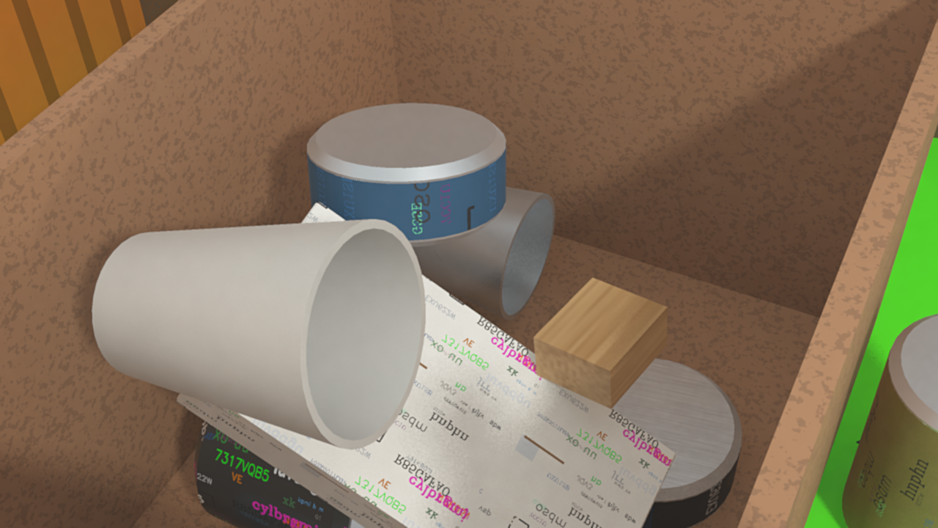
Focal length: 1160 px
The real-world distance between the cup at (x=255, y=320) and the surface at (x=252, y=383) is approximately 21 millimeters.
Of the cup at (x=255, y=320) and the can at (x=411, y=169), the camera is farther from the can.
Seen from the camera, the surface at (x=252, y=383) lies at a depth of 362 millimeters.
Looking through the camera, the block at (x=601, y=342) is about 457 millimeters away.
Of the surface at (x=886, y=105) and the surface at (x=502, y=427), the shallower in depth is the surface at (x=502, y=427).
